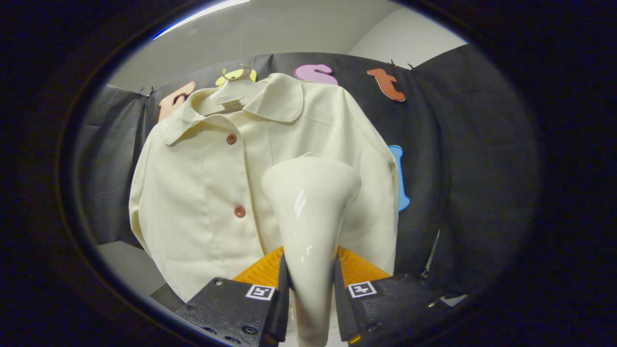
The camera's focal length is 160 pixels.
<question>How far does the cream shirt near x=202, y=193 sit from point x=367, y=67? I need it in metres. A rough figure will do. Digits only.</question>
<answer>0.93</answer>
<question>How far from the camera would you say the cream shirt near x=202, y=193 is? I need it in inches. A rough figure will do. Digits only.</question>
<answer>6</answer>
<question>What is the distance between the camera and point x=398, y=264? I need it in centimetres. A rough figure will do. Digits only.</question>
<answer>51</answer>
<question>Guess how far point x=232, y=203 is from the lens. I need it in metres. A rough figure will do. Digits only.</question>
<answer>0.16</answer>
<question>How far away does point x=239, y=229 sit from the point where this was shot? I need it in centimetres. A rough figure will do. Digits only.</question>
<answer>16</answer>
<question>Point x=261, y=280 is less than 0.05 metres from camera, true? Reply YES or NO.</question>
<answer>NO.</answer>
